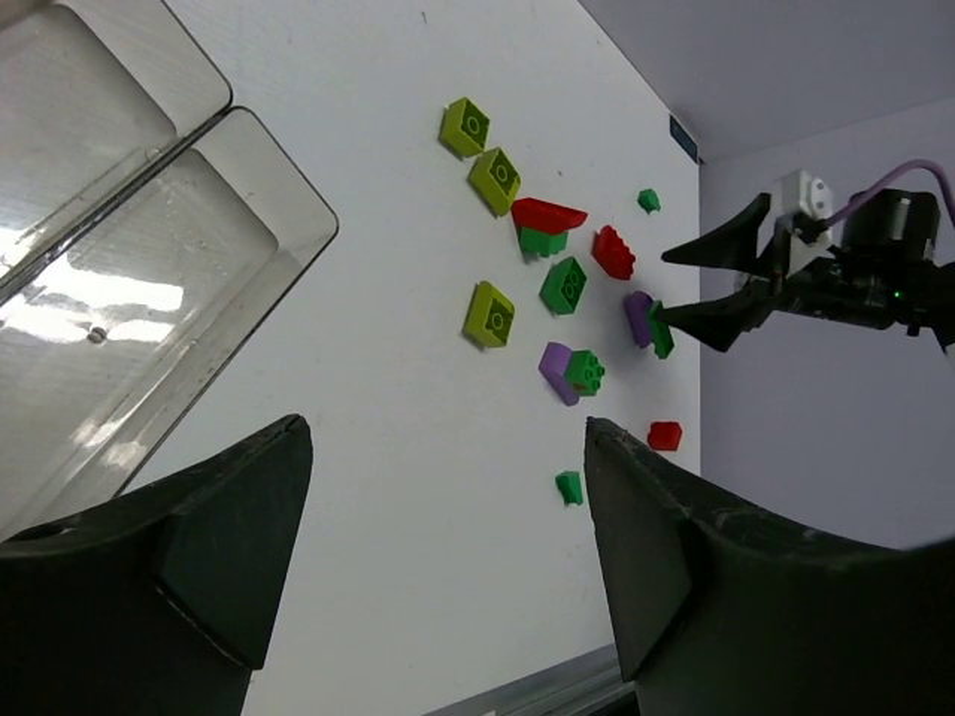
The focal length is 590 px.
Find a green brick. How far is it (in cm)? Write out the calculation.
Location: (564, 282)
Opposite edges: (553, 311), (574, 258)
Span in the image = sqrt((574 - 553)^2 + (311 - 258)^2) = 57 px
Physical span ≈ 5.7 cm
Distance = focal length * physical span / span in the image = 590 * 5.7 / 57 = 59.0 cm
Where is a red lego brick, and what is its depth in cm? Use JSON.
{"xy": [615, 257], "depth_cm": 64.4}
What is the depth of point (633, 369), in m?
0.697
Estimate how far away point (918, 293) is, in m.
0.480
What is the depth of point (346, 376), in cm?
38.9
